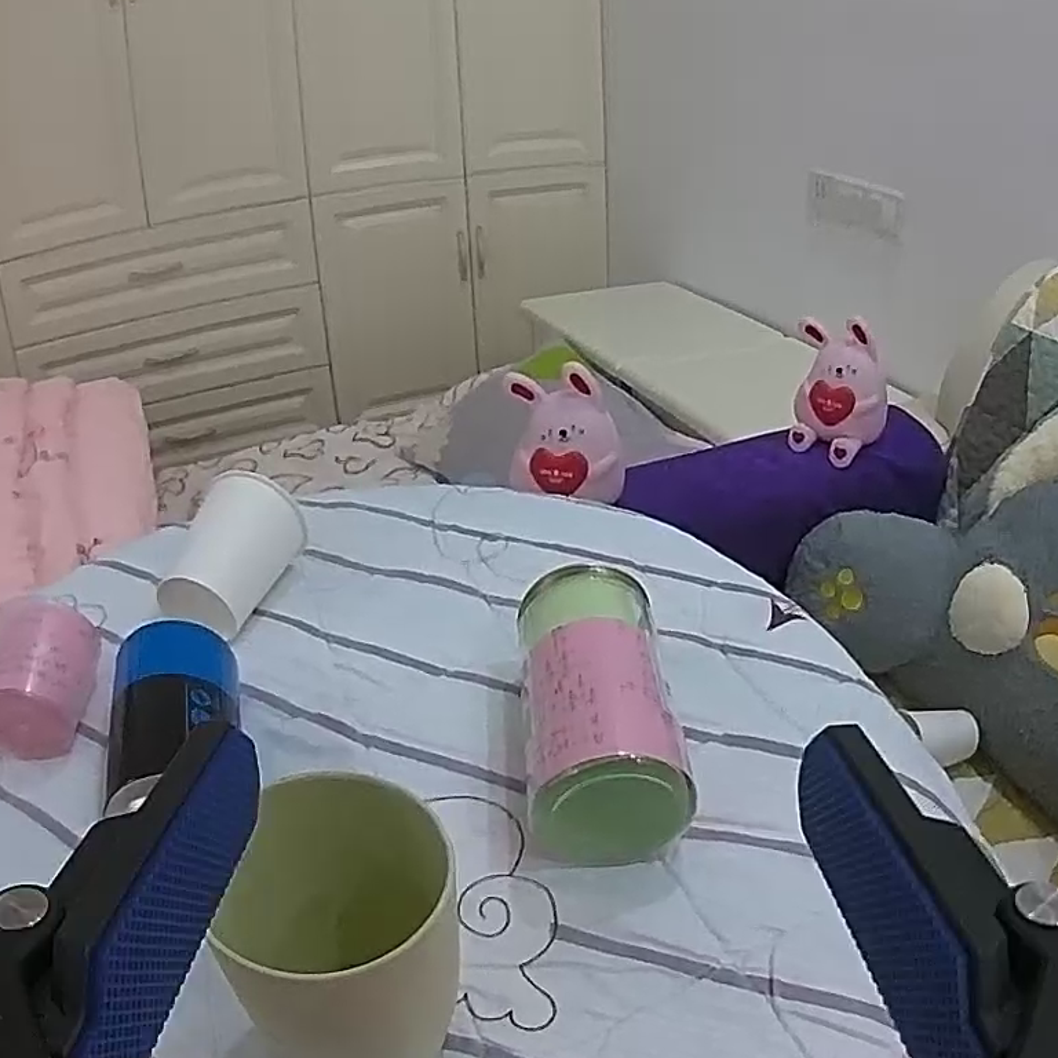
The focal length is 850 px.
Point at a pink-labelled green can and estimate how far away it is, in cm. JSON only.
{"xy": [604, 750], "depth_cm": 30.9}
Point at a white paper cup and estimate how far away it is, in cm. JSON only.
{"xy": [244, 537], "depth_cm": 47.8}
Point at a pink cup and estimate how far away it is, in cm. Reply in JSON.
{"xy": [37, 668], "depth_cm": 37.8}
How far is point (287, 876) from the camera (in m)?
0.259
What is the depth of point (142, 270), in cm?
182.3
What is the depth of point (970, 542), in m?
0.817
